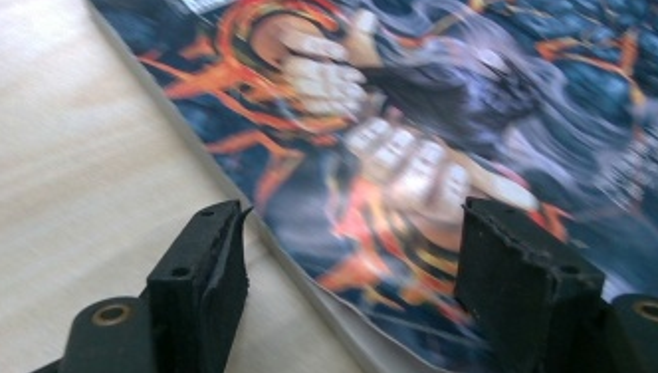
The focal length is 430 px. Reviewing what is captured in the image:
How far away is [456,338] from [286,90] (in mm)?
90

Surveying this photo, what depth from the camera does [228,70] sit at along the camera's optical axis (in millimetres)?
142

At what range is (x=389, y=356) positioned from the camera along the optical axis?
0.339 feet

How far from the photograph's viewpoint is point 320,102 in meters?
0.140

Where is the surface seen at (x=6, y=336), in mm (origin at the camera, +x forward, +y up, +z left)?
(94, -34, 73)

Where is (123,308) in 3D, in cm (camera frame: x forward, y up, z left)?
(6.3, -1.8, 3.1)

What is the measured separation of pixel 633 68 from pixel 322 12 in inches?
4.61

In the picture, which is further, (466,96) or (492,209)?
(466,96)

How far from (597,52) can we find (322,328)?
0.479 feet

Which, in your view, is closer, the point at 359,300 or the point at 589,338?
the point at 589,338

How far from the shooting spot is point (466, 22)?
0.166 meters

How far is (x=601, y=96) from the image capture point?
15.3 cm

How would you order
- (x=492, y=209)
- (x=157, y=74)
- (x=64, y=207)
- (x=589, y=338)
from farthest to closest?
(x=157, y=74)
(x=64, y=207)
(x=492, y=209)
(x=589, y=338)

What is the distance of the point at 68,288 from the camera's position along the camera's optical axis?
0.102m

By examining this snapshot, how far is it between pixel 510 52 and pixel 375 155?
7.1 centimetres

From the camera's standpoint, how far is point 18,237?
0.348 feet

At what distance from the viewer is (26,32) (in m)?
0.139

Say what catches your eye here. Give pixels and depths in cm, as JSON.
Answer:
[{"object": "magazine", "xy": [452, 112], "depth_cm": 14.3}]
